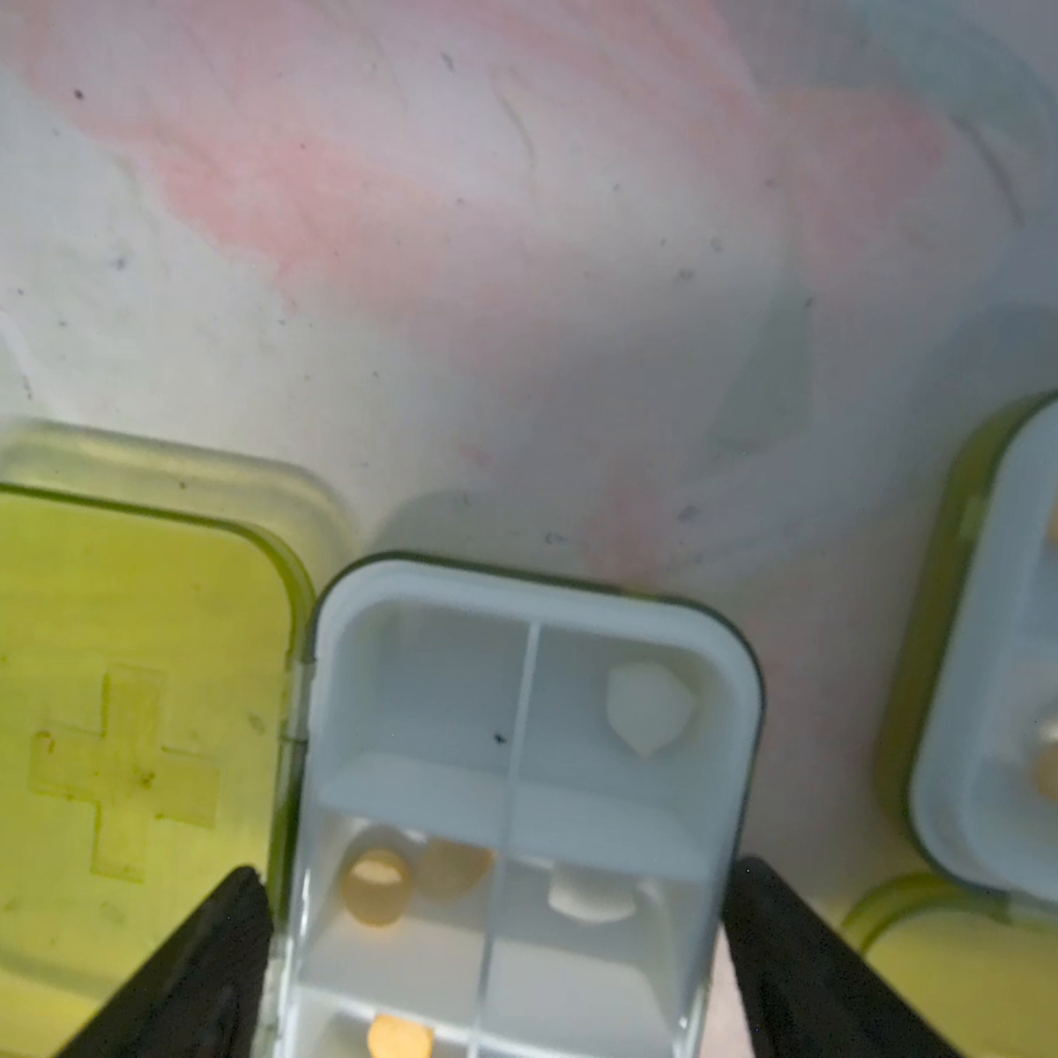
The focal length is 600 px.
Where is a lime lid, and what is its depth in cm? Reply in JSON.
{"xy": [95, 751], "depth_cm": 11.3}
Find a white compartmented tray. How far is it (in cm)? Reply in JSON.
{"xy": [465, 743], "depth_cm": 10.6}
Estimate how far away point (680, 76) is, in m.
0.09
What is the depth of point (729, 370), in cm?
9.7
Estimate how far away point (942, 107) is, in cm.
9.1
